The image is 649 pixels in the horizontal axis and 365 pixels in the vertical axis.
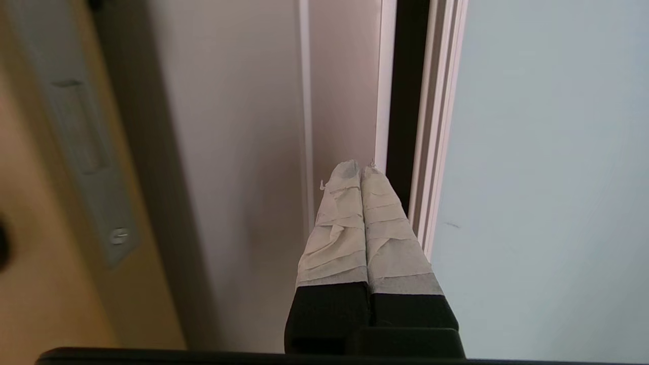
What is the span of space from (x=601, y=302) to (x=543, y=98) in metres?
0.238

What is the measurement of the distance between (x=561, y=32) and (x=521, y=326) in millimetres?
307

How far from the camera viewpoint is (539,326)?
37.1 centimetres

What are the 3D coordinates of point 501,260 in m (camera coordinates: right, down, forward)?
(0.180, 0.079, 0.342)

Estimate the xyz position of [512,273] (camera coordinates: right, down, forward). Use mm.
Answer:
(195, 93, 347)

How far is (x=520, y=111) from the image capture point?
0.937ft

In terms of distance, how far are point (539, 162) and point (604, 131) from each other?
5.5 centimetres

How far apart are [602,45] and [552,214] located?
15.2 centimetres

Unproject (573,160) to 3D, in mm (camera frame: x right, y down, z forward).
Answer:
(223, -22, 298)

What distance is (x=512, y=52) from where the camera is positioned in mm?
269

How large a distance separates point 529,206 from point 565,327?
165 mm

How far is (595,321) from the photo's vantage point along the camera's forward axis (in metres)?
0.360

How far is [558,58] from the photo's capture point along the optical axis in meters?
0.266

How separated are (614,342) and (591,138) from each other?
0.816ft

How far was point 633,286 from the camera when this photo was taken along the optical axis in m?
0.339

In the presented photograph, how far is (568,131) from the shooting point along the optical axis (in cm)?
28.8

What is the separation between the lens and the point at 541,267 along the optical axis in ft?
1.119

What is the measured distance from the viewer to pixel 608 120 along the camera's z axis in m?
0.281
